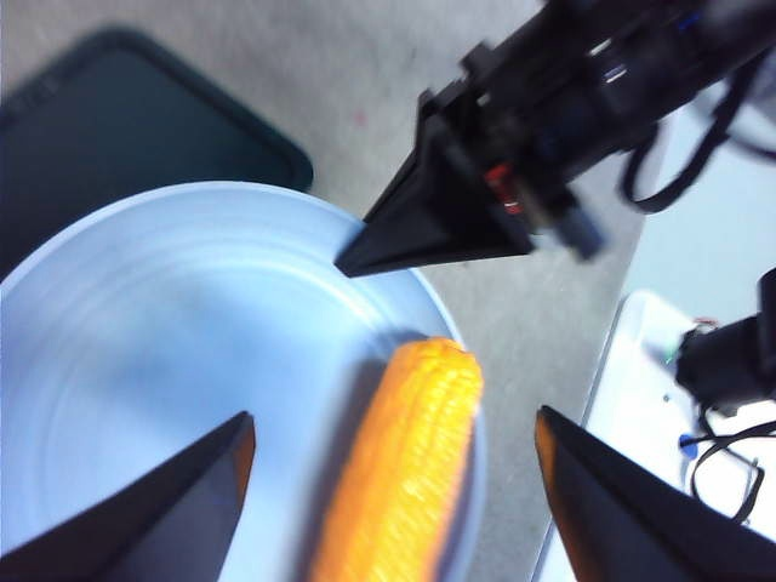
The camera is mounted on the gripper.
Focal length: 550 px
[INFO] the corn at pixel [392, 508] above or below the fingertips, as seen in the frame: below
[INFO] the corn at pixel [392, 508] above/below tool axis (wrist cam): 0.082 m down
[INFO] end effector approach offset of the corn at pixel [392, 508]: 0.065 m
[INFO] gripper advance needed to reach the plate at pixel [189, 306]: 0.110 m
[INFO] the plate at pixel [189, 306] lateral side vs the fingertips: left
